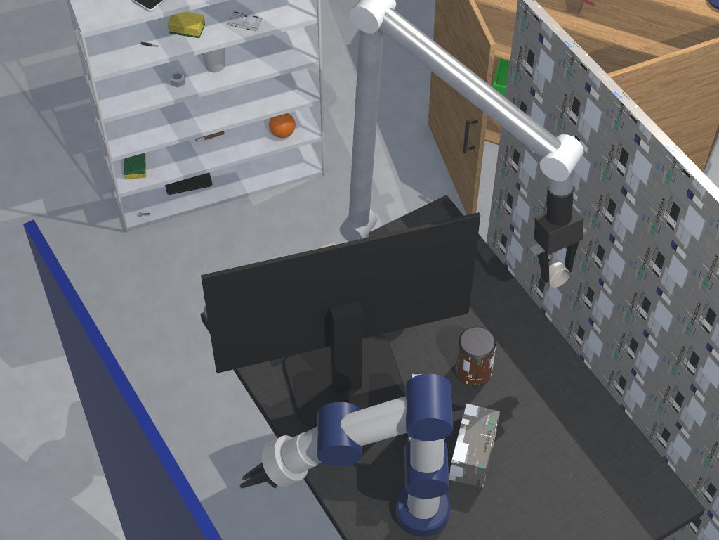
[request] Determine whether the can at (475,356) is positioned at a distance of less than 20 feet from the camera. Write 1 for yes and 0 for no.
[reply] 1
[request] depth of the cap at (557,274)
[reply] About 8.5 feet from the camera.
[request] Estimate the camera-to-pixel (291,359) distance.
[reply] Pixel (291,359) sits about 9.0 feet away.
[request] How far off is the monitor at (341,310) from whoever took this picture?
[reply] I'd say 8.2 feet.
